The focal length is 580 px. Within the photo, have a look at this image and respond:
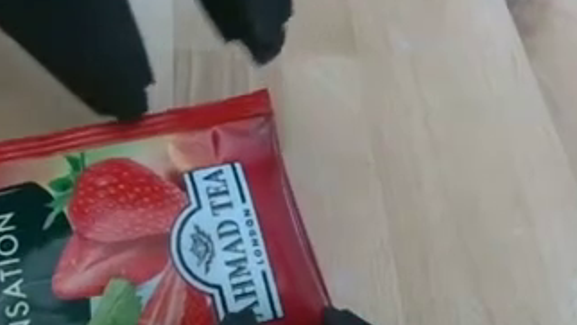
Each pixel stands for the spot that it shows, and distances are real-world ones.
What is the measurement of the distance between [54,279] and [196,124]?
0.042 metres

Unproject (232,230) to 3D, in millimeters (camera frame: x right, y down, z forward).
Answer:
(-11, 13, 110)

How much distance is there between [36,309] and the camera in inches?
3.76

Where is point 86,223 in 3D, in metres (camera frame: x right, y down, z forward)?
(-0.038, 0.011, 0.105)

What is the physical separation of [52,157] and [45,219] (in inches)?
0.55

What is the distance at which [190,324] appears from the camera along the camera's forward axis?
0.327 ft

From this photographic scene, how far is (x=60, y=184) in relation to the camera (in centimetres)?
10.9

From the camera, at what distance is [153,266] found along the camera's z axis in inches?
4.06

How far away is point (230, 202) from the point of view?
0.374ft

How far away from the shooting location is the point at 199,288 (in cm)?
10.3

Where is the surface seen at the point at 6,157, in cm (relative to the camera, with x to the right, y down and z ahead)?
(-5.6, -0.1, 11.0)

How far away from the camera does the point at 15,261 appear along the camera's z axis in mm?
99

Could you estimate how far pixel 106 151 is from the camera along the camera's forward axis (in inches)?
4.49

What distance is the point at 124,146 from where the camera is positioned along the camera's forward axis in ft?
0.378
